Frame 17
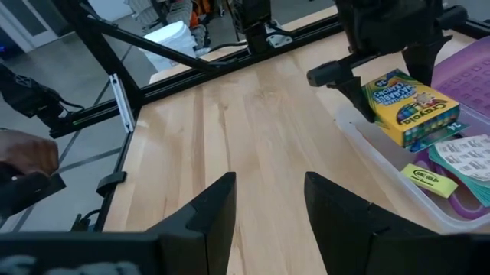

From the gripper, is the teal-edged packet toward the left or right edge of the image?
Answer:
Right
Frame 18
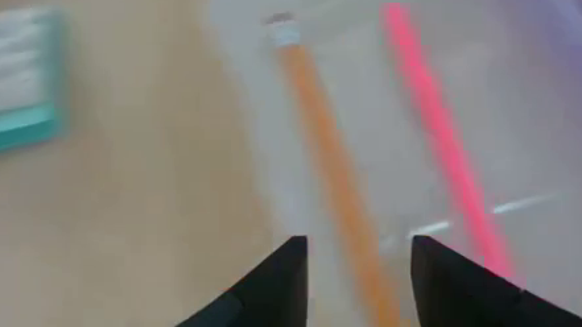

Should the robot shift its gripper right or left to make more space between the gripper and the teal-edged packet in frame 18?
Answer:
Right
